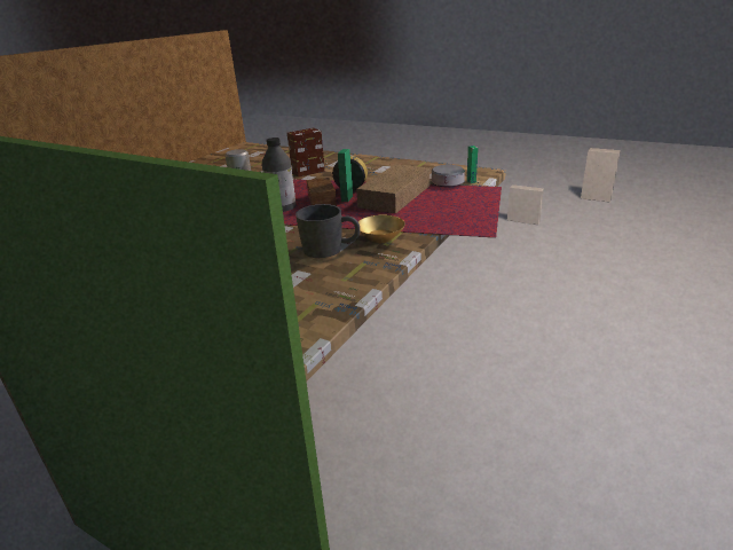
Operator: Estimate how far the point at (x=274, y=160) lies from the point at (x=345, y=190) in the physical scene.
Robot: 18.2 cm.
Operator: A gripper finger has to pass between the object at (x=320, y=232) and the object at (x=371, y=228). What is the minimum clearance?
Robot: 0.9 cm.
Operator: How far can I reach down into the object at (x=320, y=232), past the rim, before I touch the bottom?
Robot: 7.5 cm.
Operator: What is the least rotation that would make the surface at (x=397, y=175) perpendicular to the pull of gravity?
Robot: 0 degrees.
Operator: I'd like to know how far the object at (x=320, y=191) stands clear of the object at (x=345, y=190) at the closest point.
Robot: 1.6 cm.
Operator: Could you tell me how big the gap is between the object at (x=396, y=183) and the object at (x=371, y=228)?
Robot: 8.5 cm.
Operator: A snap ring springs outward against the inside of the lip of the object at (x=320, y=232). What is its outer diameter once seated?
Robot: 8.1 cm.
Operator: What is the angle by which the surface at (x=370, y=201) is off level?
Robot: 90 degrees.
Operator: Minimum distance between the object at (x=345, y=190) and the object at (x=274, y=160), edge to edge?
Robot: 10.9 cm.
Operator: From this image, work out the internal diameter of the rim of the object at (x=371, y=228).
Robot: 9.7 cm.
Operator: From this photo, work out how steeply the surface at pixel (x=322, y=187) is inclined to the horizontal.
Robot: 2 degrees.
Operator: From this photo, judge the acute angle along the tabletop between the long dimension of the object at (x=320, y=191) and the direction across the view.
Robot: 78 degrees.
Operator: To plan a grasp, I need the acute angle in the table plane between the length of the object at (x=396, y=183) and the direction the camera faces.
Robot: 30 degrees.
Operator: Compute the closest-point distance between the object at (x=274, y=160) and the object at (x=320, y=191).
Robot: 3.5 cm.
